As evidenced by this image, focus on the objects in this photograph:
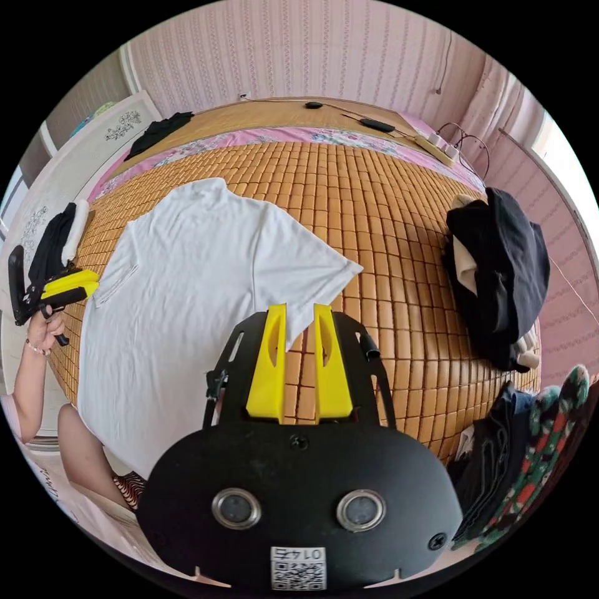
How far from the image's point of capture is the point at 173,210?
0.848 feet

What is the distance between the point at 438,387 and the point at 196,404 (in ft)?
0.94

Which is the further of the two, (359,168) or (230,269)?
(359,168)

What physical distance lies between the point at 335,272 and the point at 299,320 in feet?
0.24

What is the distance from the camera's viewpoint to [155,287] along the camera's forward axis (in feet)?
0.69

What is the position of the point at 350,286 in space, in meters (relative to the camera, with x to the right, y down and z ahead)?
(0.064, -0.024, 0.203)

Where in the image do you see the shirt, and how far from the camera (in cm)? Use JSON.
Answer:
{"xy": [187, 274], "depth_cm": 21.2}

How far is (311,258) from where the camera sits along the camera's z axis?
0.709 ft

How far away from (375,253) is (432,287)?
95 millimetres

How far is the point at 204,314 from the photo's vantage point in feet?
0.63

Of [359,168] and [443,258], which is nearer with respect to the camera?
[443,258]

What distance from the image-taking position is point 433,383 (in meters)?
0.16

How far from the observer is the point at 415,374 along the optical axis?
16.7 cm

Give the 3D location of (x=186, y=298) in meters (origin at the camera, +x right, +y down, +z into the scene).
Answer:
(-0.143, -0.009, 0.200)

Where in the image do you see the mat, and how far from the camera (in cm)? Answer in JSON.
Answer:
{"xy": [387, 237], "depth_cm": 22.6}

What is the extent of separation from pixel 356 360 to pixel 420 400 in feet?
0.54

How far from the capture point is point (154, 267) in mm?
221

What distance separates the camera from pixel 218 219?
24.1cm

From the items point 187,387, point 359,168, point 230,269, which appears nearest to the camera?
point 187,387
